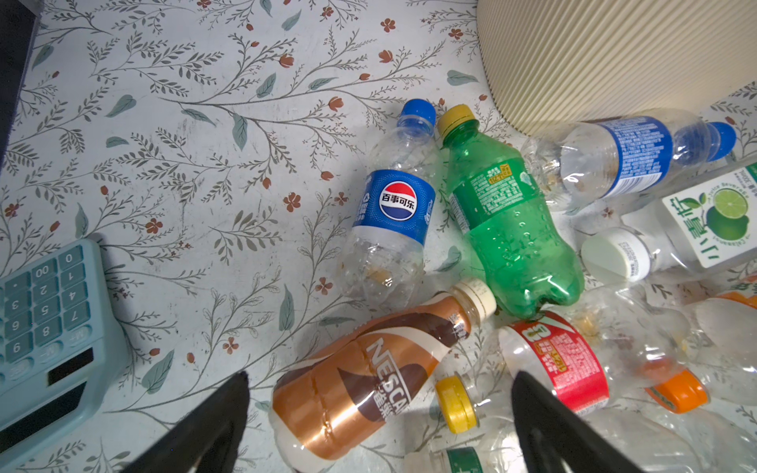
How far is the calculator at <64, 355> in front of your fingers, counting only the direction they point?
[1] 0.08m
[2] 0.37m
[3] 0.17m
1
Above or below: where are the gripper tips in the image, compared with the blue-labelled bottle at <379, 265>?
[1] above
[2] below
2
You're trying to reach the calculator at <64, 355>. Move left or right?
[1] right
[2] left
2
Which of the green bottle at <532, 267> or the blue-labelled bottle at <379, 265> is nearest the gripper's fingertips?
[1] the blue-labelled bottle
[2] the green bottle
1
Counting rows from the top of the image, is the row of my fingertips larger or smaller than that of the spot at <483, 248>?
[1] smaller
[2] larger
2
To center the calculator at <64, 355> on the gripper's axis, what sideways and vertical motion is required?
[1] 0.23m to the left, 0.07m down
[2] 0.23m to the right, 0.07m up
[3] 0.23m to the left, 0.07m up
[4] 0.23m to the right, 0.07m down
1
